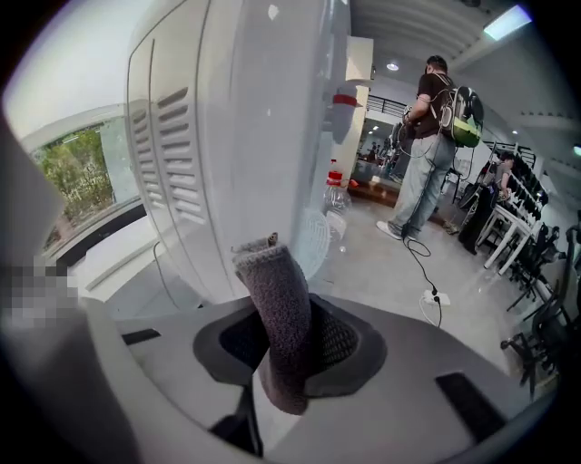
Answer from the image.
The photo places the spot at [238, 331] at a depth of 0.064 m.
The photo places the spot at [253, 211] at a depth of 0.105 m.
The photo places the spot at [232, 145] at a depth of 0.081 m.
